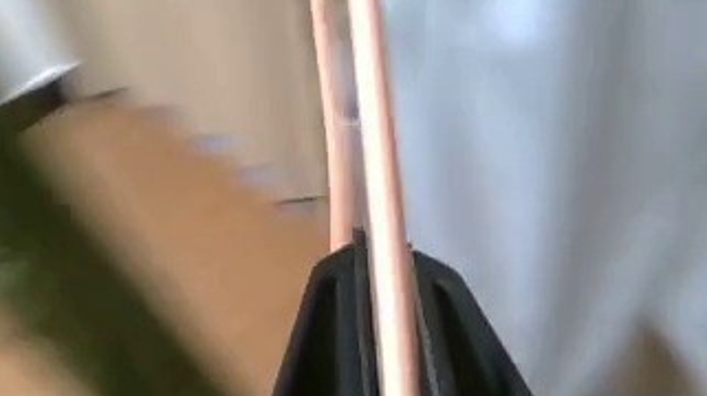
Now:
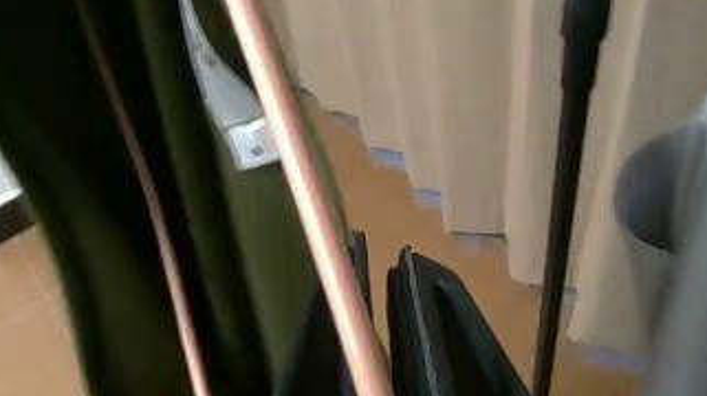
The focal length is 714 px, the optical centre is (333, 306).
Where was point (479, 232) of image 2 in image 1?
[303, 195]
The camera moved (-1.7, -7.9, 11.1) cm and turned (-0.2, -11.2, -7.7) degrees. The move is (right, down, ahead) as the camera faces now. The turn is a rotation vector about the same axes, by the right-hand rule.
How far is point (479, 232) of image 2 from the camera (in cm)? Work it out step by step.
Match in image 1: (303, 195)
Lens distortion: small
Corrected for the turn = (303, 195) rotated by (0.2, 11.2, 7.7) degrees = (459, 197)
Parallax in y = 197 - 232 = -35 px
Pixels from centre = 197 - 306 = -109 px
Depth = (focal length × move down - pixels from centre × move ahead) / parallax = (714 × (-7.9) - (-109) × 11.1) / (-35) = (-5640.6 - (-1209.9)) / (-35) = -4430.7 / (-35) = 126.6 cm
